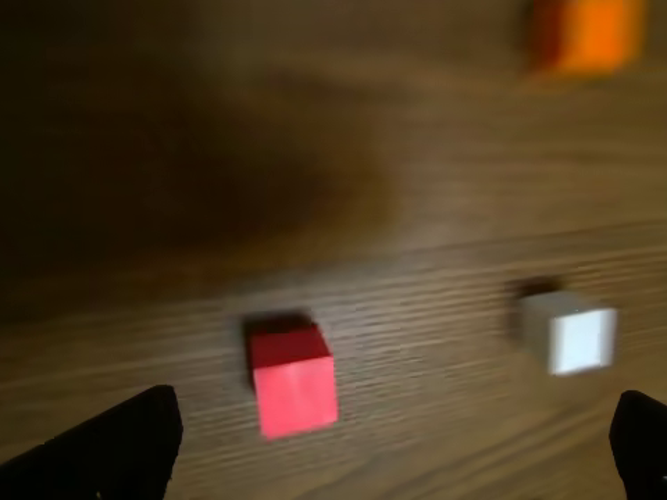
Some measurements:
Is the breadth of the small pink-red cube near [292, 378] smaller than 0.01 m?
No.
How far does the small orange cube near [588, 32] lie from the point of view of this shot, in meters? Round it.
It's 0.15 m away.
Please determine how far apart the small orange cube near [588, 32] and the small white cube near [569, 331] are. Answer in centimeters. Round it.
About 11 cm apart.
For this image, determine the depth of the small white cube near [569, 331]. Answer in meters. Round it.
Its depth is about 0.18 m.
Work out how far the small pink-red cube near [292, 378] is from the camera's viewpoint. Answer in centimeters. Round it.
Maybe 14 cm.
